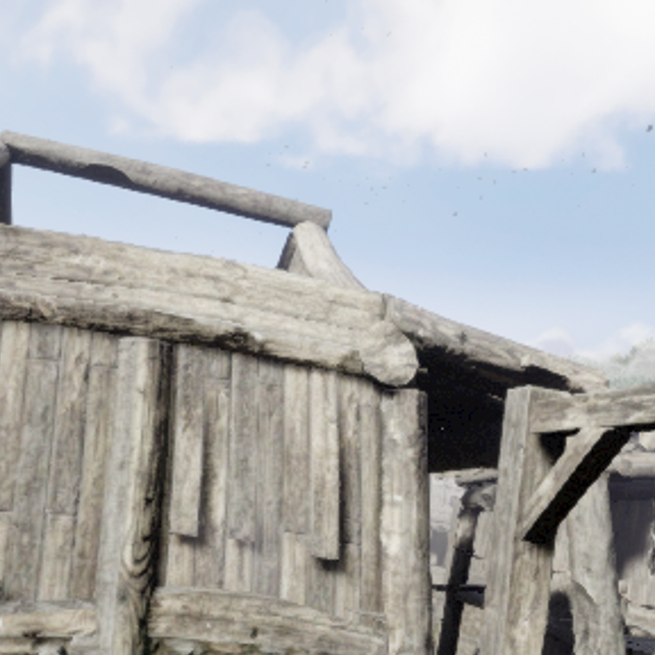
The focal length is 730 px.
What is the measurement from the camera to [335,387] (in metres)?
6.54

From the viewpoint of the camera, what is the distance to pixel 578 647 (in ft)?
21.8

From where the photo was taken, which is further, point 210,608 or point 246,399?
point 246,399

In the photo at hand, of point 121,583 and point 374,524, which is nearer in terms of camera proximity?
point 121,583

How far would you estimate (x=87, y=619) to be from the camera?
5.44 m

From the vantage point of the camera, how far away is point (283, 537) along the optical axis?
19.9ft

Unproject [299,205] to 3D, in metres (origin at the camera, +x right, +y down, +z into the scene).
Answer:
(-0.45, -1.82, 11.83)

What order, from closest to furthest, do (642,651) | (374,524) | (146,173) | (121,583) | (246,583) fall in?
(121,583)
(246,583)
(374,524)
(642,651)
(146,173)

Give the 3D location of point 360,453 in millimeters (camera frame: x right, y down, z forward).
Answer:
(296, 1170, 6460)

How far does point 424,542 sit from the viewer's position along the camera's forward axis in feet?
20.6

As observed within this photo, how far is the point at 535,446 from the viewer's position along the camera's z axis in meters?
4.33

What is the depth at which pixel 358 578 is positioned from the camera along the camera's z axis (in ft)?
20.1

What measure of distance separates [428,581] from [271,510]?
1545 millimetres

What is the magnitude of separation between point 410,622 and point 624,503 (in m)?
9.92

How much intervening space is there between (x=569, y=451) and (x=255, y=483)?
3015 millimetres

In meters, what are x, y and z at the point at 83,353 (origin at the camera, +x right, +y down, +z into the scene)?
(-2.04, 0.25, 6.06)

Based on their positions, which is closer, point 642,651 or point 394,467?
point 394,467

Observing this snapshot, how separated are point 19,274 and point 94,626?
2.94 m

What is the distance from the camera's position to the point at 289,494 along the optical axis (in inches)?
244

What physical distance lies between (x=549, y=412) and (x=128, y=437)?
337 centimetres

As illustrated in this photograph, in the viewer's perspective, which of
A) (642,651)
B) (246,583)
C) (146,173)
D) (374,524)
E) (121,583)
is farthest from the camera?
(146,173)

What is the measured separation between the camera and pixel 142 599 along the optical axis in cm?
553

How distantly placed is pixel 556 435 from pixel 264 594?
9.53ft
